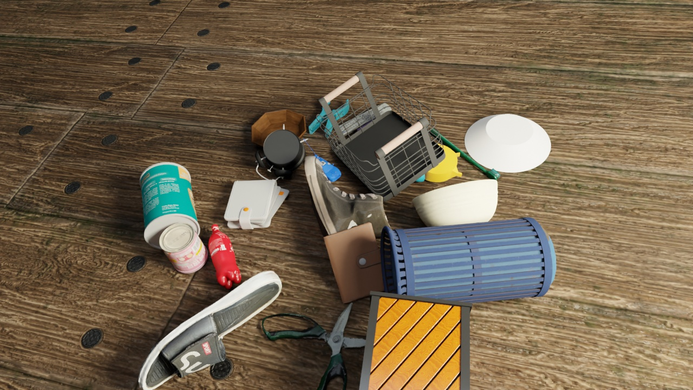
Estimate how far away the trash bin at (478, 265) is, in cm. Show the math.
Opposite edges: (382, 268), (555, 257)
Actual size ~ 27.6 cm
Size in pixels = sqrt((555 - 382)**2 + (268 - 257)**2) = 173 px
Focal length ~ 500 px
Distance from the camera = focal length * actual size / size in pixels = 500 * 27.6 / 173 = 79.8 cm
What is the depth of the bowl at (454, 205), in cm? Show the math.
Opposite edges: (413, 205), (497, 197)
Actual size ~ 15.0 cm
Size in pixels = sqrt((497 - 413)**2 + (205 - 197)**2) = 84 px
Distance from the camera = focal length * actual size / size in pixels = 500 * 15.0 / 84 = 89.3 cm
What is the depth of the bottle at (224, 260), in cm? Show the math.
Opposite edges: (212, 224), (231, 287)
Actual size ~ 12.2 cm
Size in pixels = sqrt((231 - 212)**2 + (287 - 224)**2) = 66 px
Distance from the camera = focal length * actual size / size in pixels = 500 * 12.2 / 66 = 92.4 cm
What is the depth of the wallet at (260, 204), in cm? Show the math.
Opposite edges: (230, 194), (288, 194)
Actual size ~ 11.7 cm
Size in pixels = 288 - 230 = 58 px
Distance from the camera = focal length * actual size / size in pixels = 500 * 11.7 / 58 = 100.9 cm
